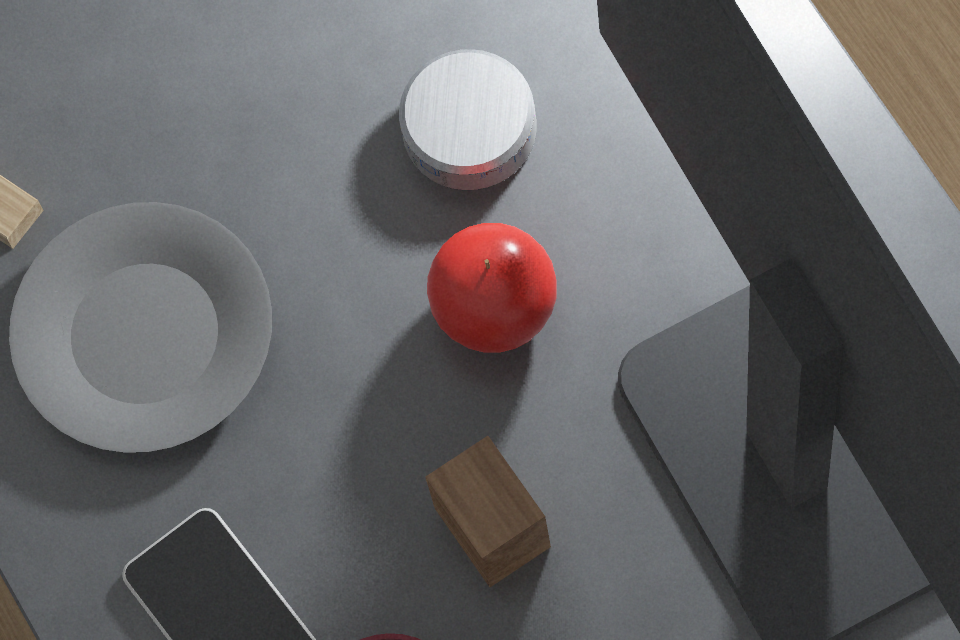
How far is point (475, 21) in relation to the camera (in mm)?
2110

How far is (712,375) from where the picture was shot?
200.9 cm

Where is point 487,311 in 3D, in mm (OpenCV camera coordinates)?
(4, -5, 1974)

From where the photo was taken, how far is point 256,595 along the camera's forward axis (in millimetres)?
1985

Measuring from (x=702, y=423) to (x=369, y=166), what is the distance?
0.896 ft

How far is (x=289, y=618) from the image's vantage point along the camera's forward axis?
1.979 metres

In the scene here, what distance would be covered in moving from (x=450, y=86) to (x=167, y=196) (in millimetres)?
194

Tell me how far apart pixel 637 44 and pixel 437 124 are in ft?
0.727

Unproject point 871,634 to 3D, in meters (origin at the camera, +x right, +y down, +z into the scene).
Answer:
(0.233, 0.187, 1.959)

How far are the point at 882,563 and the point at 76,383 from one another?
1.666 feet

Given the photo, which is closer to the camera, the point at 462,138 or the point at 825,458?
the point at 825,458

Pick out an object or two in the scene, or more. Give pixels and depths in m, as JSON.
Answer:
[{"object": "can", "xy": [468, 119], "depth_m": 2.049}]

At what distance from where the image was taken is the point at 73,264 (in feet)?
6.761

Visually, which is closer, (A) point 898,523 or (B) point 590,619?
(A) point 898,523

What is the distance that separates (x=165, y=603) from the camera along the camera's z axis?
1.987 meters

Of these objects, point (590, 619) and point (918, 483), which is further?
point (590, 619)

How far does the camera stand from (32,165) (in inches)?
82.60

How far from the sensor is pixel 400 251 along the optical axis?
206.1 cm
